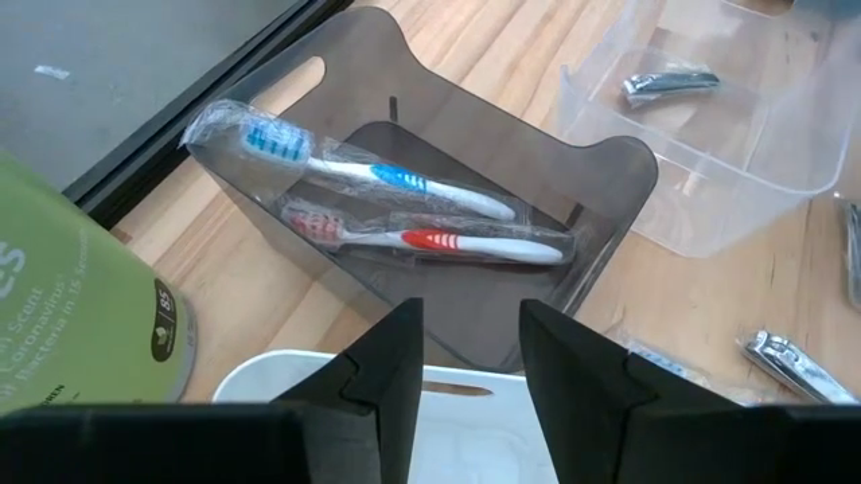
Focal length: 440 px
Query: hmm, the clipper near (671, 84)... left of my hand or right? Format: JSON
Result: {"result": "right"}
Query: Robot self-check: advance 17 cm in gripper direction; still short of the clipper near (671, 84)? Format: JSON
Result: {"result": true}
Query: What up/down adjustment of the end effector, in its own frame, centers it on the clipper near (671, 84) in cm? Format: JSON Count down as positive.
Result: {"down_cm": -5.9}
